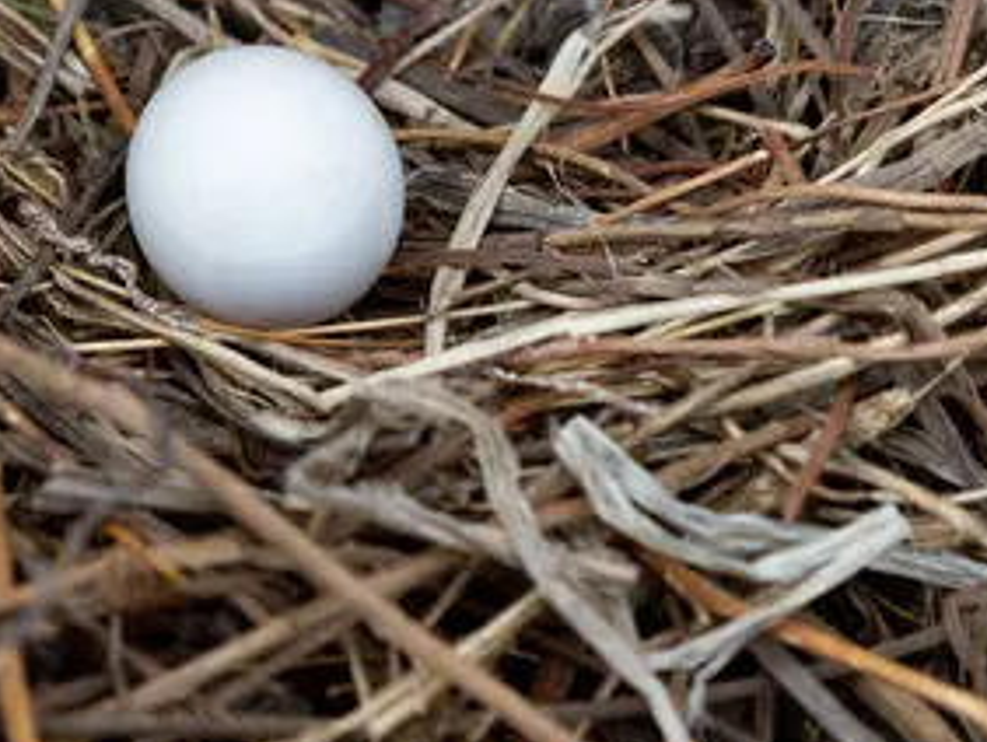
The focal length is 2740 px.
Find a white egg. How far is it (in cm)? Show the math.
Pixel: (264, 187)
Edge pixels: (176, 71), (351, 302)
Apparent span = sqrt((351 - 176)^2 + (302 - 71)^2) = 290 px
True span ≈ 3.0 cm
Distance from the camera = focal length * true span / apparent span = 2740 * 3.0 / 290 = 28.3 cm
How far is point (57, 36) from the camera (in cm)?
30.7
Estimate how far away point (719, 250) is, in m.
0.293
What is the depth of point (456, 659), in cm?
25.1
